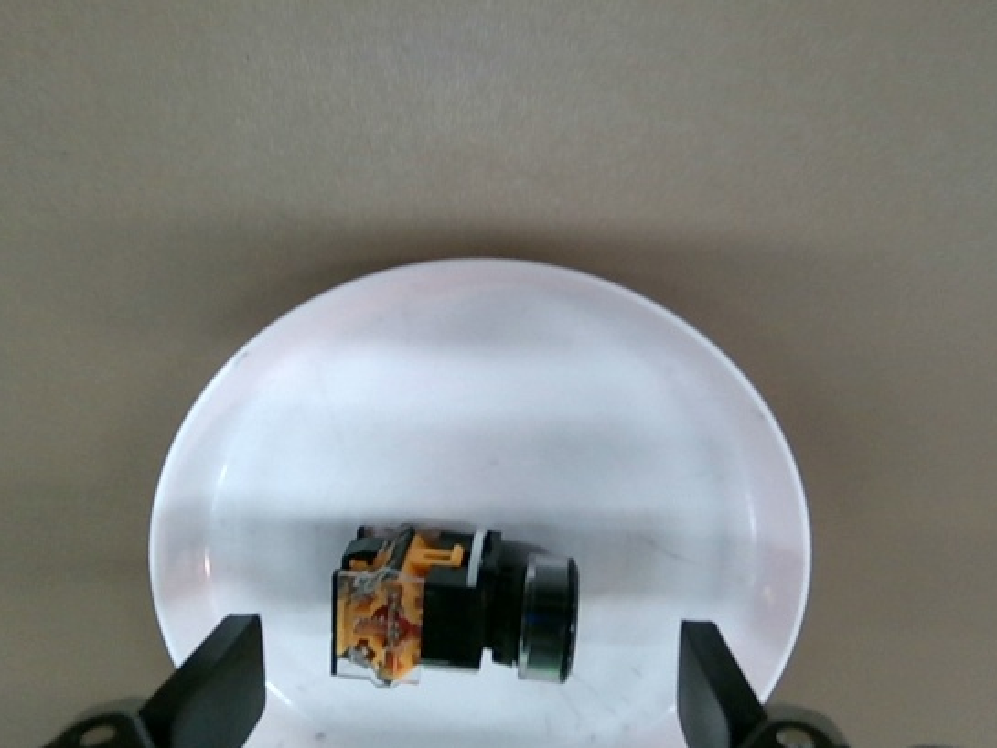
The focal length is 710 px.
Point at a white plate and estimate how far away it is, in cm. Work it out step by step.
Pixel: (533, 403)
Endpoints: (152, 537), (807, 537)
Apparent size = 807 - 152 = 655 px
Real size ≈ 18.1 cm
Distance from the camera = focal length × real size / apparent size = 710 × 18.1 / 655 = 19.6 cm
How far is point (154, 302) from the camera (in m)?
0.196
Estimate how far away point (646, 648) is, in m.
0.227
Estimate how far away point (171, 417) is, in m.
0.204
